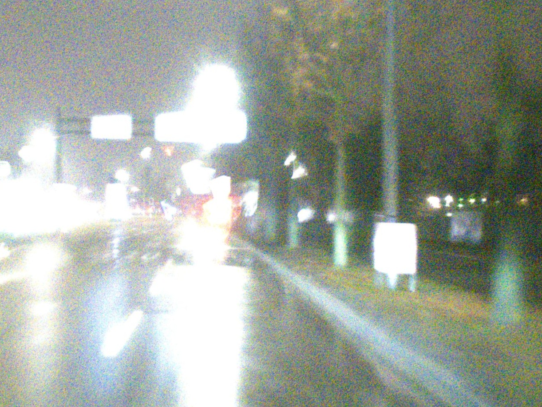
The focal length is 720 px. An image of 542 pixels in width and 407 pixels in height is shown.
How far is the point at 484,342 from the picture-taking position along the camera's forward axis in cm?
782

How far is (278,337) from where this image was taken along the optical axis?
29.1 ft

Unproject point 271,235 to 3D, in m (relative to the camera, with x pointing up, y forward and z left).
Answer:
(-1.59, 38.04, 0.00)

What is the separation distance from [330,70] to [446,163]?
1029 inches

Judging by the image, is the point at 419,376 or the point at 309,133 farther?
the point at 309,133

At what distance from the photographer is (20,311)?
1044cm

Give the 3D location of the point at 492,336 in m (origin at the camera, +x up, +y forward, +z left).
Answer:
(-1.41, 8.16, -2.46)

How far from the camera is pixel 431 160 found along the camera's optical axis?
41.3 meters

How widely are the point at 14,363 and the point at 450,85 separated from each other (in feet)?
45.1

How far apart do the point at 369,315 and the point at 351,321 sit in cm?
38

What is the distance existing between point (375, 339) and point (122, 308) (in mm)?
35260

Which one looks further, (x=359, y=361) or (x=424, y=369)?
(x=359, y=361)

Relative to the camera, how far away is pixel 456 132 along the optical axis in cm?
3979

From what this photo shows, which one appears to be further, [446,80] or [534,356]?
[446,80]

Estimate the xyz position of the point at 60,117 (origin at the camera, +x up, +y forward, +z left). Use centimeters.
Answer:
(482, 4158, 1238)

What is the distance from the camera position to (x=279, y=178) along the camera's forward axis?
43064 mm

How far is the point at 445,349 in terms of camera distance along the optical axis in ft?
24.4

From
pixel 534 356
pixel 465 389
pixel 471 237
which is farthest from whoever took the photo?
pixel 471 237

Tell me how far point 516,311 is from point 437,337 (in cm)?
283

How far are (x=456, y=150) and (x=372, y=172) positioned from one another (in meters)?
14.6

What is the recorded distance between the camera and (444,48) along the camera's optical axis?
16784mm

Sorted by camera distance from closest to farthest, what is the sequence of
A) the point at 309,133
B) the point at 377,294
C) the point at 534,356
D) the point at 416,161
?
the point at 534,356, the point at 377,294, the point at 309,133, the point at 416,161

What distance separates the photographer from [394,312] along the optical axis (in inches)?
390
